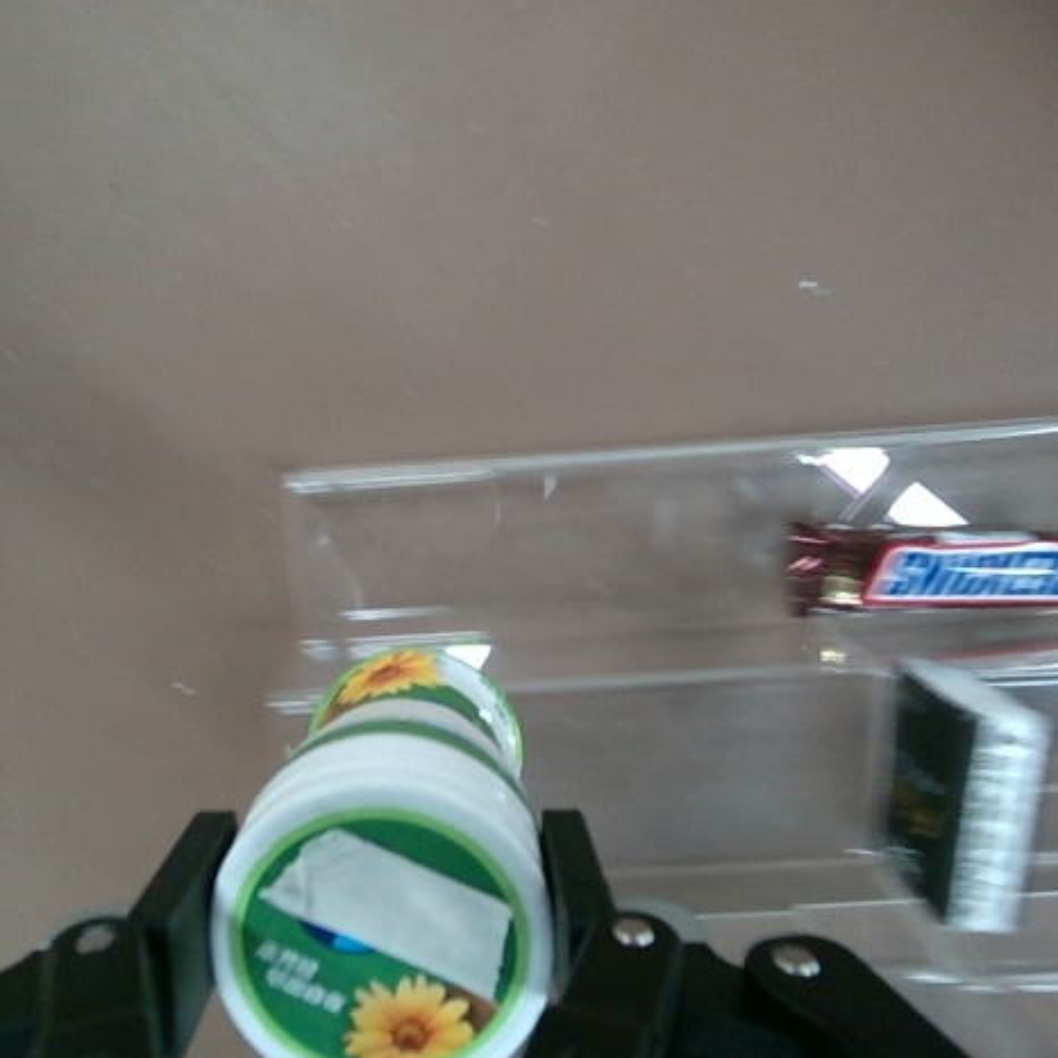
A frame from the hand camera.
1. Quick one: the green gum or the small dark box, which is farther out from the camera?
small dark box
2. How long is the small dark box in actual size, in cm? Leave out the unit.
8.2
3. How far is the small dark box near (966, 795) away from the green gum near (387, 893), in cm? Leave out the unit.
22.7
